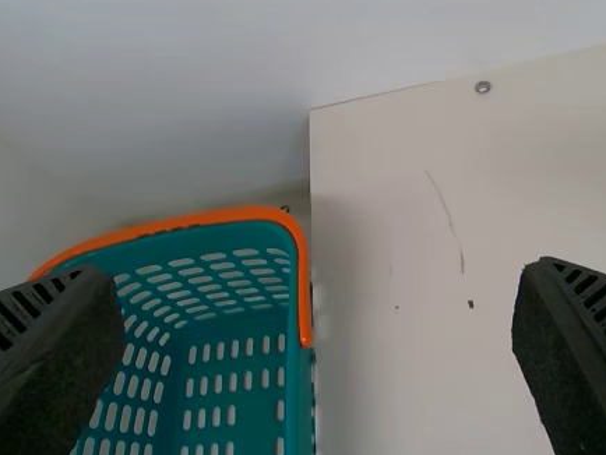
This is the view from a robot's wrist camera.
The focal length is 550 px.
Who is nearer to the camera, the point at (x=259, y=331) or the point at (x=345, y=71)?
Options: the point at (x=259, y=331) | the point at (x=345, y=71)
the point at (x=345, y=71)
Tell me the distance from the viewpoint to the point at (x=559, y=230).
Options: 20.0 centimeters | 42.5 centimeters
42.5 centimeters
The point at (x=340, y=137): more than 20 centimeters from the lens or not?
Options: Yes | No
Yes
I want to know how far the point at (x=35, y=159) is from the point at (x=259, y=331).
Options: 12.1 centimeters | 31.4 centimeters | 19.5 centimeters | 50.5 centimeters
31.4 centimeters
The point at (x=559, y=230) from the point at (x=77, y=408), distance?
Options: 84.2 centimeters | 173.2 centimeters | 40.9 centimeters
40.9 centimeters
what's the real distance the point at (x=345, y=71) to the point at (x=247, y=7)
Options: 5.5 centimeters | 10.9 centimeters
10.9 centimeters
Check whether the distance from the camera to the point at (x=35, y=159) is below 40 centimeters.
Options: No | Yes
No
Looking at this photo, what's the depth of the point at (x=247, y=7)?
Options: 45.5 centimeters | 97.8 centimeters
45.5 centimeters
